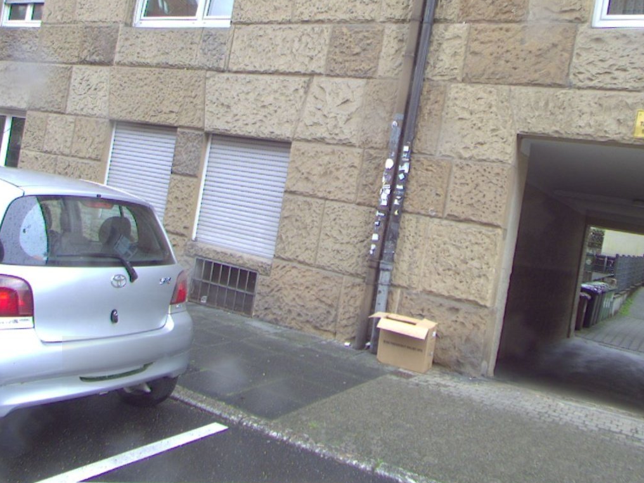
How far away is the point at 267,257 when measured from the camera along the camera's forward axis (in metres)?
7.71

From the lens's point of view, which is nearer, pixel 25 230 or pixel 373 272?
pixel 25 230

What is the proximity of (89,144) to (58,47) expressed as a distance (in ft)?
5.96

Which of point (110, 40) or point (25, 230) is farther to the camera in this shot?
point (110, 40)

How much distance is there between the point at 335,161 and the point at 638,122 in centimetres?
314

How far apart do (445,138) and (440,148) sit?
0.11 metres

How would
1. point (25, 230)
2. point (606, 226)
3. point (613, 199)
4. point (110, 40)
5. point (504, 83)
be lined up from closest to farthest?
point (25, 230)
point (504, 83)
point (110, 40)
point (613, 199)
point (606, 226)

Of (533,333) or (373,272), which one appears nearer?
(373,272)

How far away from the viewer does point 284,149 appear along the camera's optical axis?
7.68 m

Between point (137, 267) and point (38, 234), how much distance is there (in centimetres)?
57

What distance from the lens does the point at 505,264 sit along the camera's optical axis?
6499mm

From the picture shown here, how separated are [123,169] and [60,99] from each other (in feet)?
5.78

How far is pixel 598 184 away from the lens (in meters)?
9.11

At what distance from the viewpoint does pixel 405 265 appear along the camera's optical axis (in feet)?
21.9

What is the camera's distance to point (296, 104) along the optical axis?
7454 millimetres

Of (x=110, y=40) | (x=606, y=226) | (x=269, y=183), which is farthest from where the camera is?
(x=606, y=226)

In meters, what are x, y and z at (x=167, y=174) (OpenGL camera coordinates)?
(-2.15, 0.90, -8.69)

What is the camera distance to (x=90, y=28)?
9450 mm

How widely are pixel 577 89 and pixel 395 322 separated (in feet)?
9.33

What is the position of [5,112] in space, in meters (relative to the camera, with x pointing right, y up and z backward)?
(-5.47, 2.15, -10.74)

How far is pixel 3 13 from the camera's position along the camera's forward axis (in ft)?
36.0

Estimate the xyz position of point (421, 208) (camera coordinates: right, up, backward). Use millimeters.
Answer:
(1049, 333, -6606)

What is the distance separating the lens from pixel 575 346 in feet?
44.0
